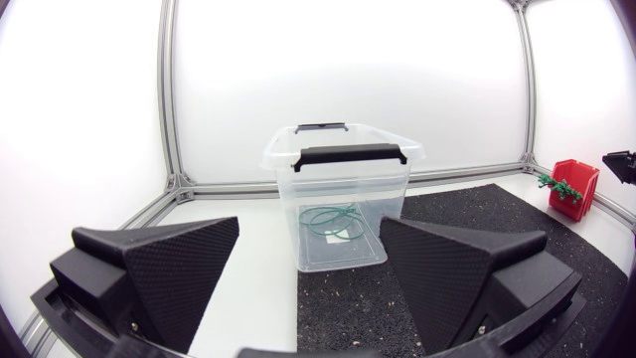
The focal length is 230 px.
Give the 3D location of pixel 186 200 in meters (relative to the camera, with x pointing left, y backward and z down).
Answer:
(0.353, -0.576, 0.110)

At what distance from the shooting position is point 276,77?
1.878 feet

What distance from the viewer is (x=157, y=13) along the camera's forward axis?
1.447 ft

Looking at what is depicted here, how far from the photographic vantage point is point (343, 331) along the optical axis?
0.190 m

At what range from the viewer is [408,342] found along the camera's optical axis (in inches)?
6.31

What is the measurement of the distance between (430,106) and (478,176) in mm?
303

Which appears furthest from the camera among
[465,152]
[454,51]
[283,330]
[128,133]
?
[465,152]

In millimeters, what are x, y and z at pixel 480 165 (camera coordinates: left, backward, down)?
(-627, -648, 12)

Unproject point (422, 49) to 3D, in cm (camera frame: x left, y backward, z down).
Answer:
(-34.5, -55.6, -34.1)

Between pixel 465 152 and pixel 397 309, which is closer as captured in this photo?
pixel 397 309

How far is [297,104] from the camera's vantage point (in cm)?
59.2

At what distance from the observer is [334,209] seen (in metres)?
0.263

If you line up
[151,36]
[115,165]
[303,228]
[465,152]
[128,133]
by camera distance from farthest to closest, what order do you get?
[465,152], [151,36], [128,133], [115,165], [303,228]

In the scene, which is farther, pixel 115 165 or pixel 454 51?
pixel 454 51

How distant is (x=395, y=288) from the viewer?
244 millimetres

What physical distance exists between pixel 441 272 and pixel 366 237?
0.791 ft

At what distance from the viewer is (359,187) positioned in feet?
0.833

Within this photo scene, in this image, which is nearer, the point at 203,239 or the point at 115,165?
the point at 203,239

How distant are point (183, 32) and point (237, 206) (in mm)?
546

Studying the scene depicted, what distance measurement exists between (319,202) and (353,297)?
130 mm

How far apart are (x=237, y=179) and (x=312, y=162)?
0.470 meters

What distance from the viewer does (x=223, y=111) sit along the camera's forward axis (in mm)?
590

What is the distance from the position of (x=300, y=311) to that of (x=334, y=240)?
0.104m
